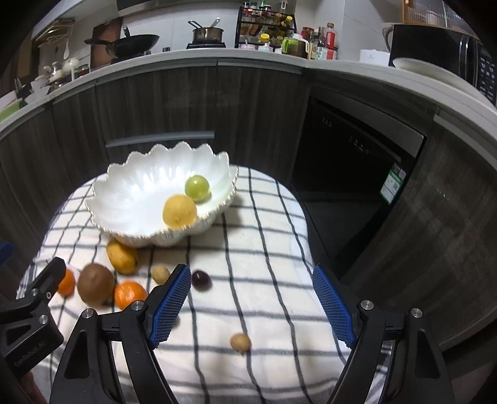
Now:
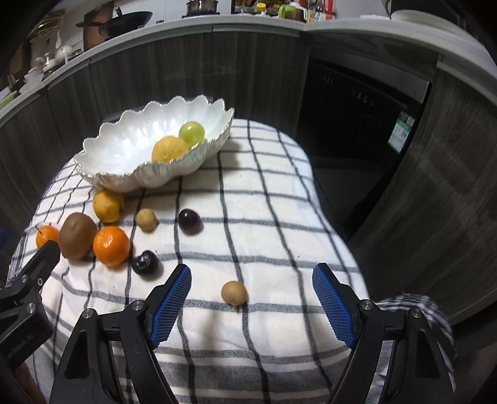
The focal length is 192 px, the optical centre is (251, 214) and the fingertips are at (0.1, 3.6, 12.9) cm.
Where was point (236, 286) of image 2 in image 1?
[243, 337]
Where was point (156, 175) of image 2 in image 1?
[170, 238]
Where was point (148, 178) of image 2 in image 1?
[162, 240]
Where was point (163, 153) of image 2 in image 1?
[174, 215]
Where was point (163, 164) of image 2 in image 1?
[177, 231]
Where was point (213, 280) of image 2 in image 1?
[222, 331]
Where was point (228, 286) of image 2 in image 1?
[236, 337]
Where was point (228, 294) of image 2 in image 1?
[236, 343]
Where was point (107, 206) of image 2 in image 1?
[124, 260]
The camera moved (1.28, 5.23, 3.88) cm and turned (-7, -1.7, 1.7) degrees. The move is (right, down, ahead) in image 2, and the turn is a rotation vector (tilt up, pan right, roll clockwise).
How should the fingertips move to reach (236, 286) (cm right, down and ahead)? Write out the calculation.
Match in image 1: (243, 337)
Lens distortion: too large to triangulate
Depth ≈ 15.9 cm
Right of the camera ≈ -1.3 cm
Down from the camera ≈ 6.3 cm
From the fingertips = (right, down, depth) - fingertips = (-1.3, 6.3, 15.9) - (0.1, 3.6, 12.9) = (-1.4, 2.7, 3.0) cm
Between the fingers? no
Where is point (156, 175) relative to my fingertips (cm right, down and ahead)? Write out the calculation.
Match in image 1: (170, 238)
Lens distortion: too large to triangulate
Depth ≈ 20.1 cm
Right of the camera ≈ -11.0 cm
Down from the camera ≈ -4.6 cm
From the fingertips = (right, down, depth) - fingertips = (-11.0, -4.6, 20.1) - (0.1, 3.6, 12.9) = (-11.1, -8.2, 7.2) cm
Between the fingers? no
